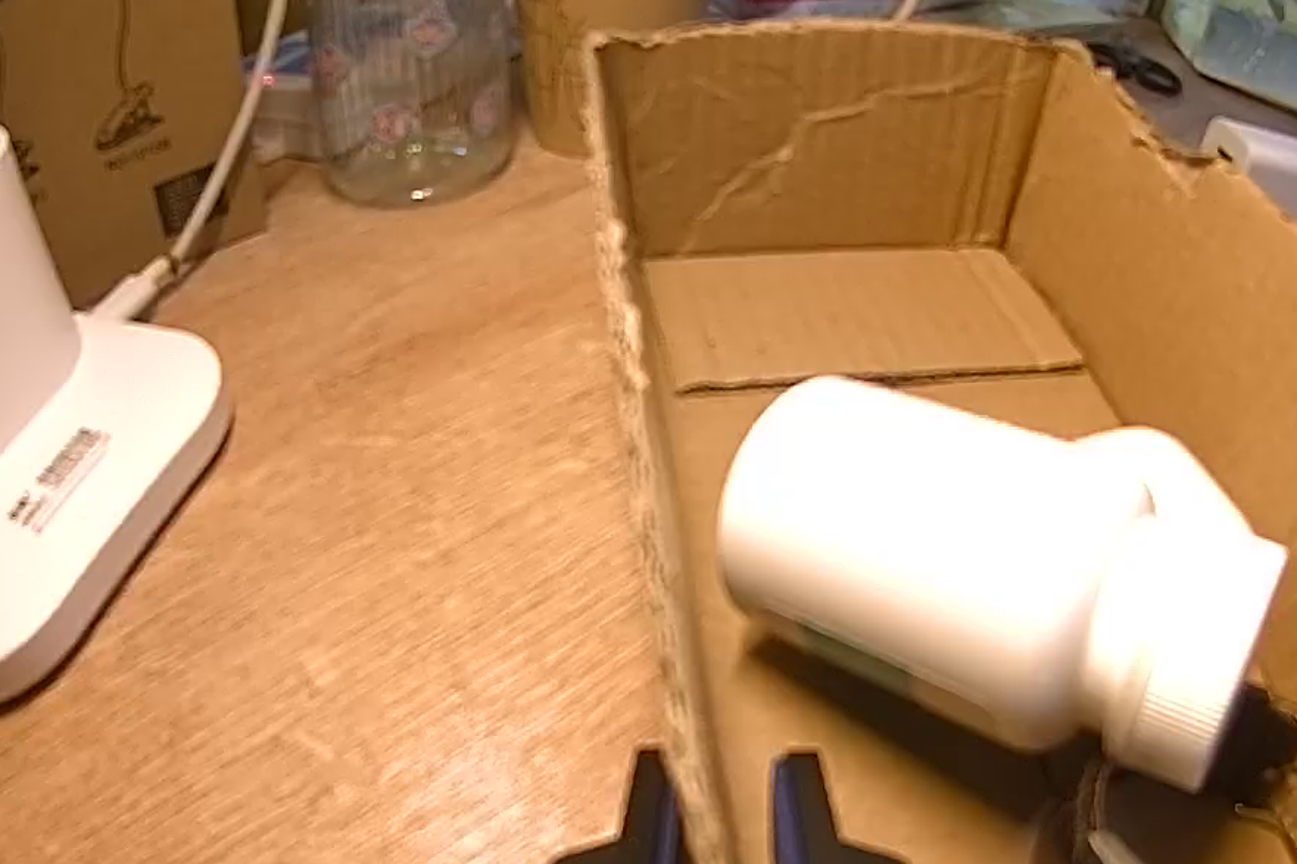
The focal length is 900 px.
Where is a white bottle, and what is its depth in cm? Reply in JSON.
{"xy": [1029, 585], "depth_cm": 10.3}
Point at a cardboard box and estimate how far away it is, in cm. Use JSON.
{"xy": [963, 220], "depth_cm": 23.1}
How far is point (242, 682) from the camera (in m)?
0.141
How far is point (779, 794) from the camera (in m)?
0.114
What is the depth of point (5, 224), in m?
0.138
